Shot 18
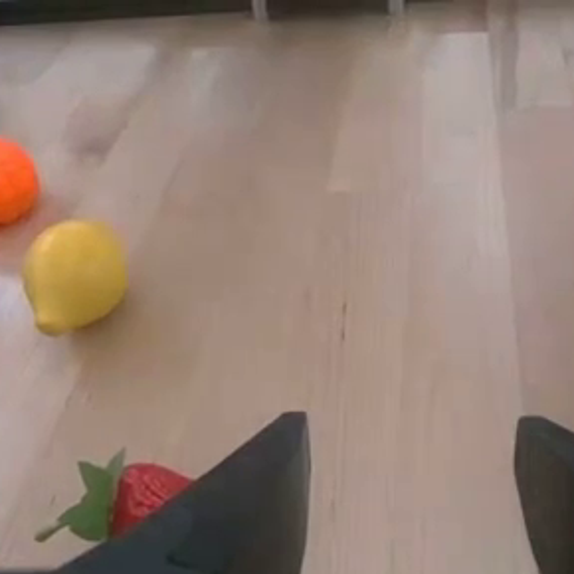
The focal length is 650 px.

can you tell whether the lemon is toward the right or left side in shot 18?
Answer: left
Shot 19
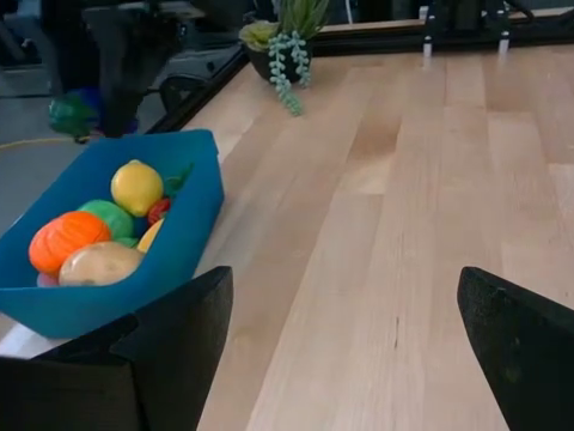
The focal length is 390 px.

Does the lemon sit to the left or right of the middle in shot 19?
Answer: left
